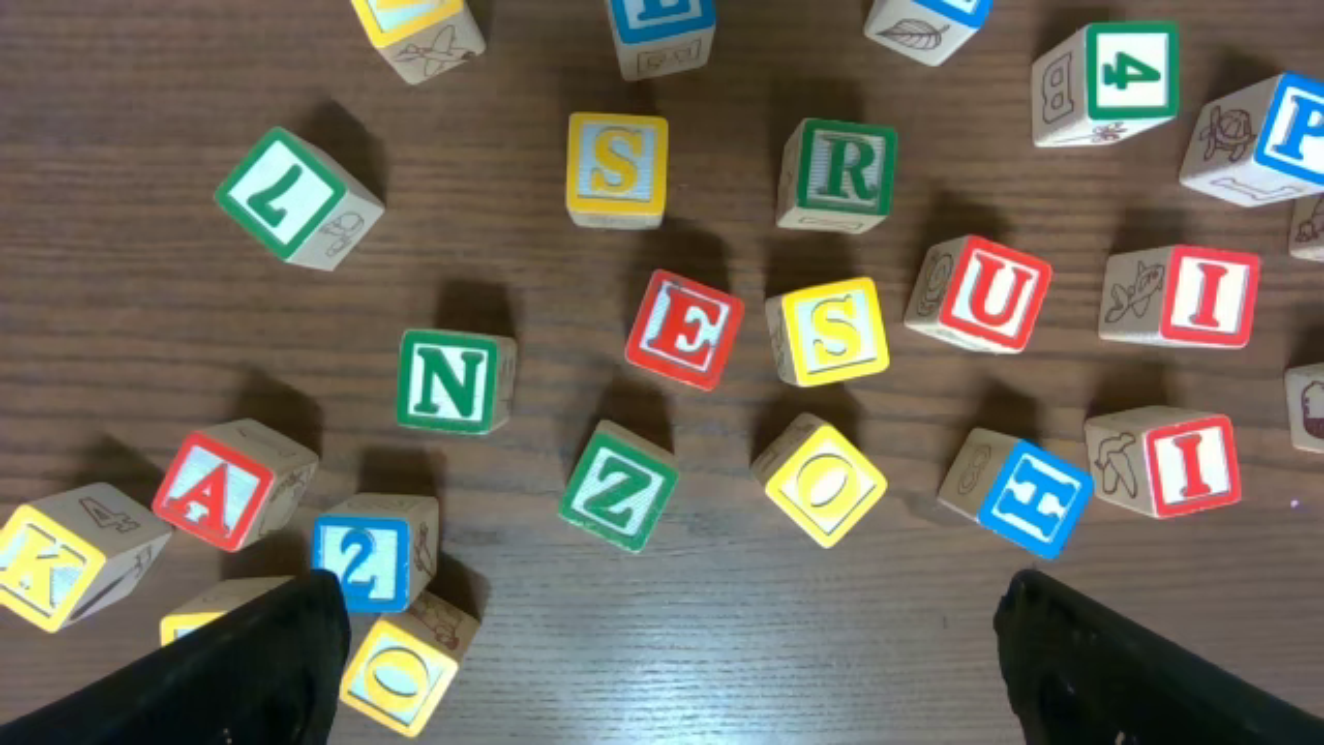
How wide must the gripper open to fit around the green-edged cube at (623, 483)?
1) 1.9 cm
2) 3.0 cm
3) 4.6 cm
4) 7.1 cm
2) 3.0 cm
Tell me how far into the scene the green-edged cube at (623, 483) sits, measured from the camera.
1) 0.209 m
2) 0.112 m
1) 0.209 m
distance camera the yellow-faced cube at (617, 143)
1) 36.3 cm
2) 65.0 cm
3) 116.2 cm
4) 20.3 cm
4) 20.3 cm
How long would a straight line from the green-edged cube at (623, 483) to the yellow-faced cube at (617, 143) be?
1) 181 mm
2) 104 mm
2) 104 mm
